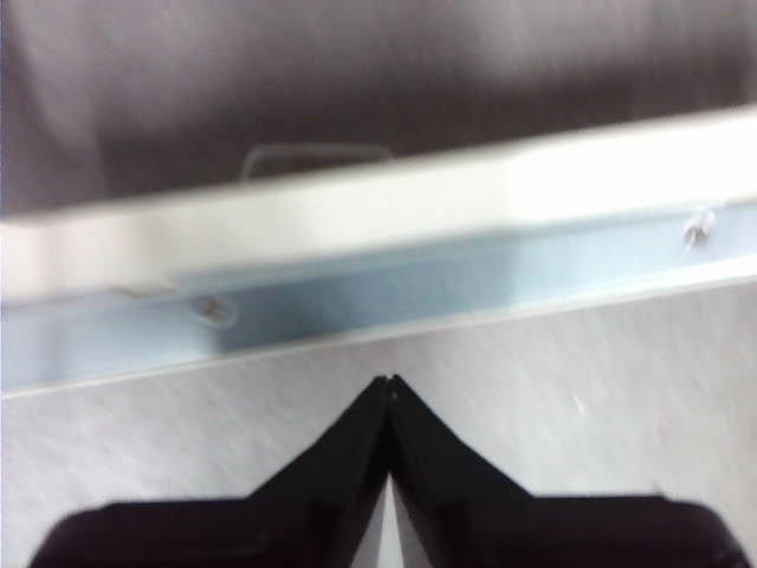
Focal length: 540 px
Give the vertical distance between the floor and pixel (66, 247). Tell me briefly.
Its height is 4.8 cm.

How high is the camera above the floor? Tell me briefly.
It's 18.4 cm up.

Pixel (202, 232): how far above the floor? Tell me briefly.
It's 4.7 cm up.

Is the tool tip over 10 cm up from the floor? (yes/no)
no

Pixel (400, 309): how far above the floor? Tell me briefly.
Its height is 4.3 cm.

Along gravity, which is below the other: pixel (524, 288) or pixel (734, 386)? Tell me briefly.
Pixel (734, 386) is lower.

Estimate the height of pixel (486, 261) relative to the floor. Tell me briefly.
It's 4.7 cm up.

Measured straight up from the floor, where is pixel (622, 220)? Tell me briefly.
It's 4.7 cm up.

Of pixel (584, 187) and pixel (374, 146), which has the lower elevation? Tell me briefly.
It's pixel (374, 146).

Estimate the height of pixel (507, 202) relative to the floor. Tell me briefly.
It's 4.6 cm up.

